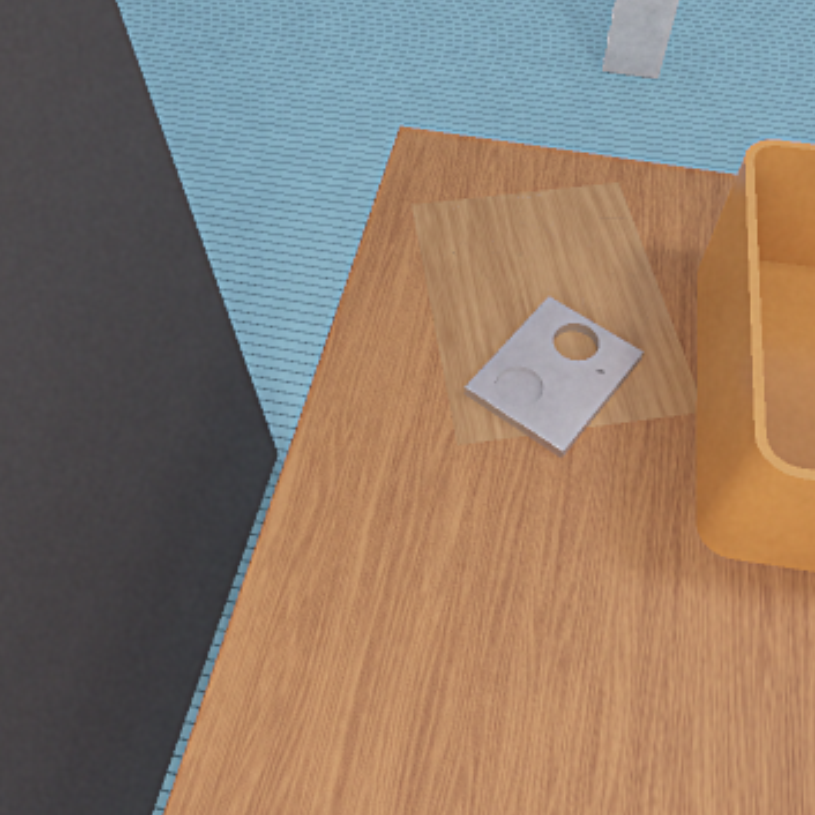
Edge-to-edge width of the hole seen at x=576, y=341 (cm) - 4.2cm
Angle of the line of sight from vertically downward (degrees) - 32°
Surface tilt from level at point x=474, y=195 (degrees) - 1°
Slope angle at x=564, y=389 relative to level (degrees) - 0°
